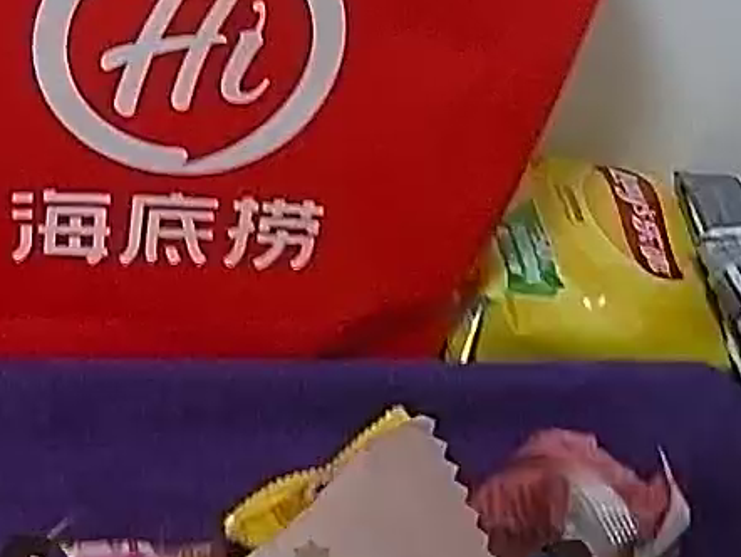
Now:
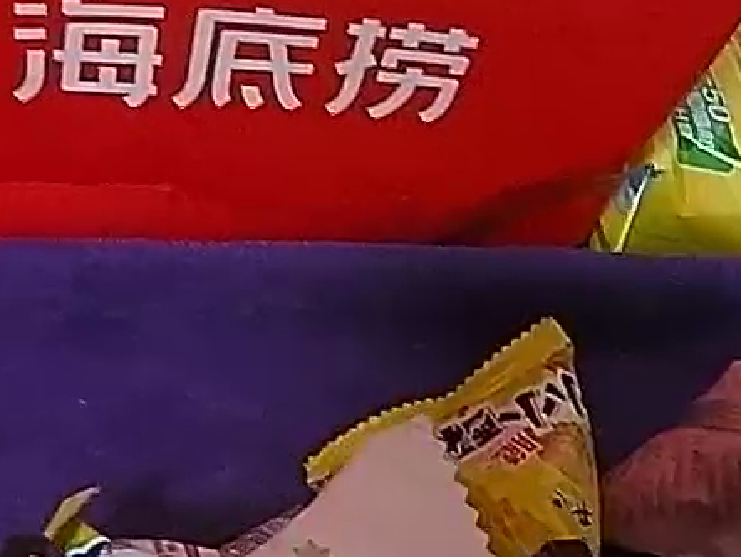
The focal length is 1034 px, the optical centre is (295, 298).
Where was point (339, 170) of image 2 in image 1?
[236, 305]
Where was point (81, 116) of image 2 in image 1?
[57, 271]
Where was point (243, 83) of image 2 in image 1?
[166, 245]
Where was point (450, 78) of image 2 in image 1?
[307, 236]
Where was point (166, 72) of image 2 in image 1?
[114, 240]
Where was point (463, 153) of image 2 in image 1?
[324, 290]
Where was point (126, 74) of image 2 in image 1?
[87, 241]
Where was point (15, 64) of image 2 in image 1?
[13, 235]
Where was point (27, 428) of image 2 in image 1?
[21, 495]
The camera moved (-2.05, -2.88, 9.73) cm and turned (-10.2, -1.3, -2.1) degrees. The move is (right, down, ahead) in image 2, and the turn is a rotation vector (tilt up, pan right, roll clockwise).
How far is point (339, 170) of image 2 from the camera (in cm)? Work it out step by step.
Match in image 1: (236, 305)
Lens distortion: small
With the camera's turn undone = (236, 305) rotated by (10.2, 1.3, 2.1) degrees = (262, 118)
Shift in x = 262 - 339 = -77 px
Pixels from centre = 262 - 295 = -33 px
Depth = (focal length × move right - pixels from centre × move ahead) / shift = (1034 × (-2.05) - (-33) × 9.73) / (-77) = (-2119.7 - (-321.09)) / (-77) = -1798.61 / (-77) = 23.4 cm
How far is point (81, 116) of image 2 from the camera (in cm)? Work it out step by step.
Match in image 1: (57, 271)
Lens distortion: small
With the camera's turn undone = (57, 271) rotated by (10.2, 1.3, 2.1) degrees = (81, 76)
Shift in y = 76 - 116 = -40 px
Pixels from centre = 76 - 298 = -222 px
Depth = (focal length × move down - pixels from centre × move ahead) / shift = (1034 × (-2.88) - (-222) × 9.73) / (-40) = (-2977.92 - (-2160.06)) / (-40) = -817.86 / (-40) = 20.4 cm
